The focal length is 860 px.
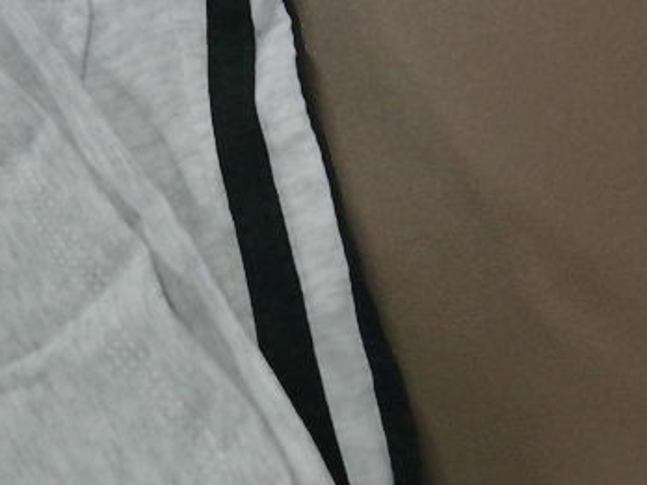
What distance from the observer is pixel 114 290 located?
202mm

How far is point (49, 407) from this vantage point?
0.661ft

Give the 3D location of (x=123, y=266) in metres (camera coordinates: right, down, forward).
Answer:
(-0.048, 0.006, 0.202)

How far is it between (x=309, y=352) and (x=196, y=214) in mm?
42

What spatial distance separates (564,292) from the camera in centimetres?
19.4

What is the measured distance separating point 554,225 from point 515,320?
2.3 cm

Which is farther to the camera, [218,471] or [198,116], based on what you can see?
[198,116]

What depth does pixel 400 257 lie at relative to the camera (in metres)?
0.20

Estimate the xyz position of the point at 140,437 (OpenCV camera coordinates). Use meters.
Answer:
(-0.043, 0.046, 0.197)

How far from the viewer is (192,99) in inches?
8.11

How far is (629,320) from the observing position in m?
0.19

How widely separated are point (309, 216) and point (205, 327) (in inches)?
1.40

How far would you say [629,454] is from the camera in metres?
0.19

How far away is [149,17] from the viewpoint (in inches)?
8.24

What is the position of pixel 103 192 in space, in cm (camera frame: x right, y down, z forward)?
(-5.3, -1.2, 20.5)

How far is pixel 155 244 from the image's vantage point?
0.663 ft

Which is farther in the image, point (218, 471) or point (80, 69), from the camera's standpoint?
point (80, 69)

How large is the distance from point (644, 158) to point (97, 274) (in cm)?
12.7

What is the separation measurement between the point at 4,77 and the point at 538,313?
141mm

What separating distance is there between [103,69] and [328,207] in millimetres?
65
